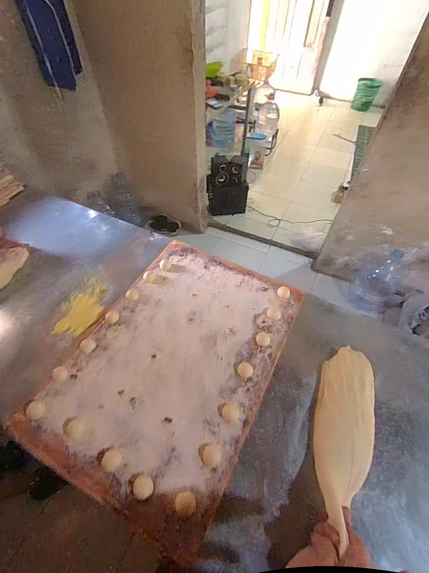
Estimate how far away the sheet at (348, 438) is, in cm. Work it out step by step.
Endpoints: (341, 347), (341, 557)
Actual size ≈ 42.7 cm
Apparent size = 557 − 347 = 210 px
Focal length ≈ 270 px
Depth = focal length × actual size / apparent size = 270 × 42.7 / 210 = 54.9 cm
